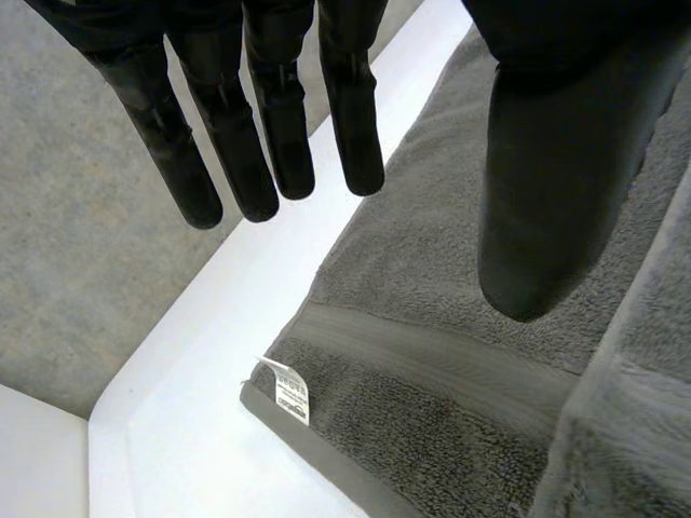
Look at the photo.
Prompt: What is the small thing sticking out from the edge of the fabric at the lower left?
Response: It is a white tag with dark printing on it.

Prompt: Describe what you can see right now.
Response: Black robotic fingers reach in from the top over a grey terry-cloth towel lying on a white surface, with a mottled grey surface off to the left.

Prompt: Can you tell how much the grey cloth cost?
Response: No, I can't tell its price.

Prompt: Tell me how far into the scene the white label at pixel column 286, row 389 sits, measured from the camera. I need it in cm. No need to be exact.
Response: about 32 cm

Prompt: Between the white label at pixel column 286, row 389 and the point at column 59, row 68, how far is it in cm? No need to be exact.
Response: about 50 cm

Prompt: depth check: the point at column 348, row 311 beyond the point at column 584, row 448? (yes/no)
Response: yes

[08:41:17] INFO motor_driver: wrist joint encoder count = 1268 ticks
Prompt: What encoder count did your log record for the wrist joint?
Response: The log recorded an encoder count of 1268 ticks for the wrist joint.

